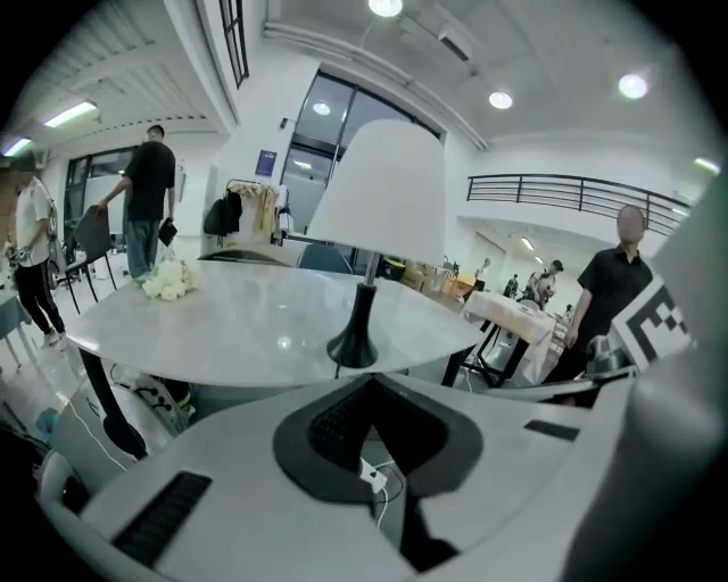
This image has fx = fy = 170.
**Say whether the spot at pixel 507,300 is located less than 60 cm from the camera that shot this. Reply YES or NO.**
NO.

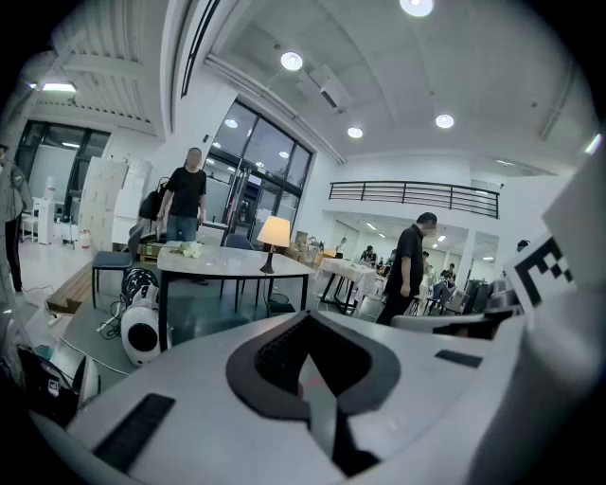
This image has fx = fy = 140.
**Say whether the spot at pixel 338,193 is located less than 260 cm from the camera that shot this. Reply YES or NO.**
NO.

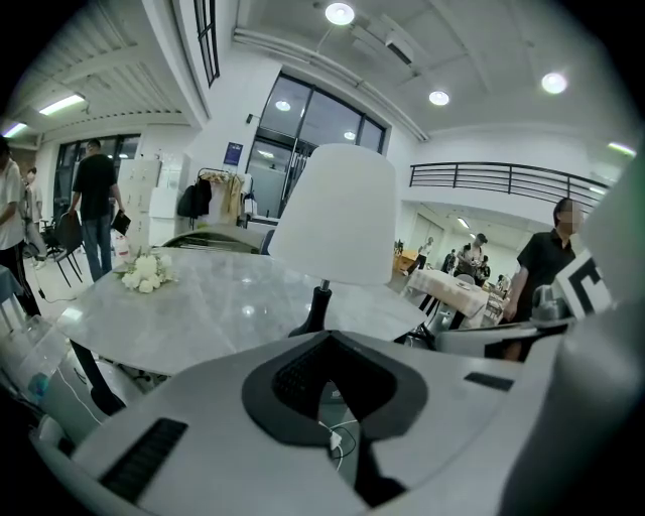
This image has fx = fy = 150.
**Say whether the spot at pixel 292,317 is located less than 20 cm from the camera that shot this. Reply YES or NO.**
NO.

